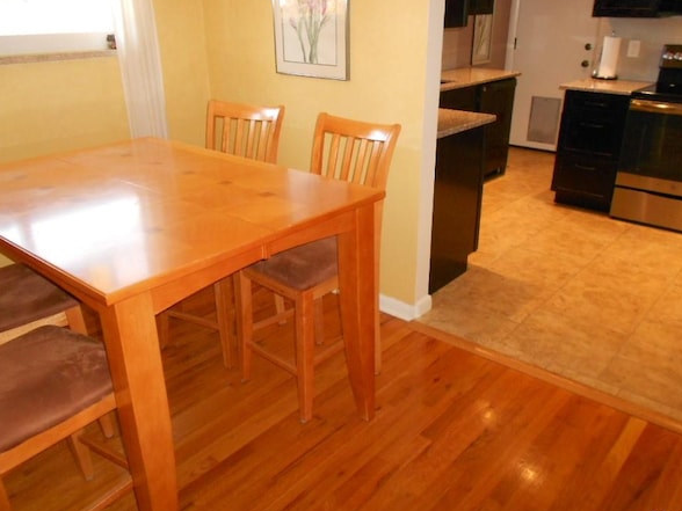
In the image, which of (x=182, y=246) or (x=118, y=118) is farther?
(x=118, y=118)

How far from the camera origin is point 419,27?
7.59 feet

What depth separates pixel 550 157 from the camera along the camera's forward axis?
5650mm

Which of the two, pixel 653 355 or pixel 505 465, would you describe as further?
pixel 653 355

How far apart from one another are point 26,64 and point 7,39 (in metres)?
0.12

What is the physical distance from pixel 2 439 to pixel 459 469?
1.34 metres

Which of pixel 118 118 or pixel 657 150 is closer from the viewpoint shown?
pixel 118 118

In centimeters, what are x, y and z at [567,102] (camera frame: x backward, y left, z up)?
(-407, -165, 111)

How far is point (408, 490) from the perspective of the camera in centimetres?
181

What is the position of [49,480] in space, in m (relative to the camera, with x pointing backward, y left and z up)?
(-1.88, 0.95, -0.74)

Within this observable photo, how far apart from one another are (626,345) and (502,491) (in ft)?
3.79

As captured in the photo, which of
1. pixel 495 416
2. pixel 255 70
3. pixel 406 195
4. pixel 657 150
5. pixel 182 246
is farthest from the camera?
pixel 657 150

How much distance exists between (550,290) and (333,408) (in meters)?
1.53

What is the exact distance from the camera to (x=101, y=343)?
1.61 m

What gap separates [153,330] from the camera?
4.36 feet

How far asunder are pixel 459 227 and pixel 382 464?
1.53m

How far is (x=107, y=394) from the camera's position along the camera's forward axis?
1495 mm

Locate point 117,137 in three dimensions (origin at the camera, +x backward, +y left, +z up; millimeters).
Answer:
(-3065, 1202, 638)

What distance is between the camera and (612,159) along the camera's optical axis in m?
3.97

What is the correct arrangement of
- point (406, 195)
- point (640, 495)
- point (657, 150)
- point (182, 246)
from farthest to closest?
point (657, 150) > point (406, 195) > point (640, 495) > point (182, 246)

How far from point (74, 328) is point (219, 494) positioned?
739 millimetres

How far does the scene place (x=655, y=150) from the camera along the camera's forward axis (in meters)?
3.75

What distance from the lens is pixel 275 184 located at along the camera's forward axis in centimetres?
191
